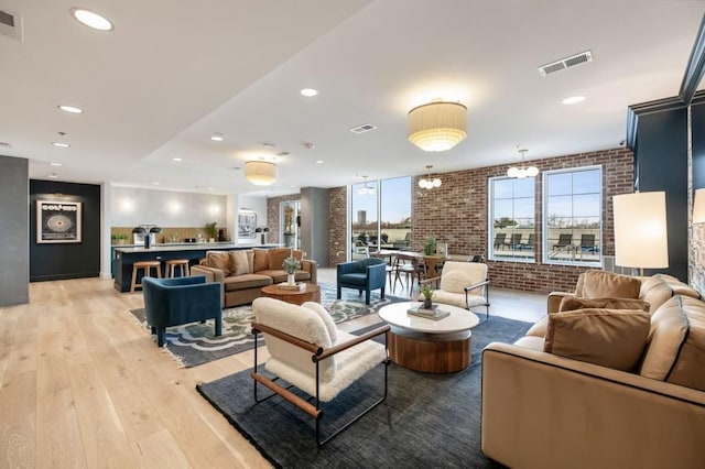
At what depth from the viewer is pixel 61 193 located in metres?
8.32

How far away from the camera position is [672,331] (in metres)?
1.42

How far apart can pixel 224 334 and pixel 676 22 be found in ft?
17.0

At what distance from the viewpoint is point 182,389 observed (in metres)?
2.67

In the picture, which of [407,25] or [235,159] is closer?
[407,25]

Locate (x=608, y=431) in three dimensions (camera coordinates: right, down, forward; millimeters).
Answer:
(1159, 890, 1408)

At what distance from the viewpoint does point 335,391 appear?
78.6 inches

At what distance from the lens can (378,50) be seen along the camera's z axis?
2.54 meters

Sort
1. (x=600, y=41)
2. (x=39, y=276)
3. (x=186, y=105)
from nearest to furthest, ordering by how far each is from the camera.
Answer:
(x=600, y=41) → (x=186, y=105) → (x=39, y=276)

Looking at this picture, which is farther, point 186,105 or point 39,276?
point 39,276

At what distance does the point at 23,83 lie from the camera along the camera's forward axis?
2.76m

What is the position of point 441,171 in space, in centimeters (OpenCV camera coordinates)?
(224, -160, 787)

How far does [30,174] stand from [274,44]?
8901 millimetres

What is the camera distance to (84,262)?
339 inches

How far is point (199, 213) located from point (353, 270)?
27.6ft

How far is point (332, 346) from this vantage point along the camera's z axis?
80.4 inches

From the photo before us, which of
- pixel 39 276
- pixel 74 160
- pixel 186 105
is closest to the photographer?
pixel 186 105

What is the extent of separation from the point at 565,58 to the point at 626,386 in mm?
2648

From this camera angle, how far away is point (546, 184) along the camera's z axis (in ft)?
21.8

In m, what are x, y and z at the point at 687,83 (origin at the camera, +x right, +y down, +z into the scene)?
(3.25, -1.47, 3.01)

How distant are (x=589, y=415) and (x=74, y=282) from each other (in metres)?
10.4

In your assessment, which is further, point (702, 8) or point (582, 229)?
point (582, 229)

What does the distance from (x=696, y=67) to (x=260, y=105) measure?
415cm
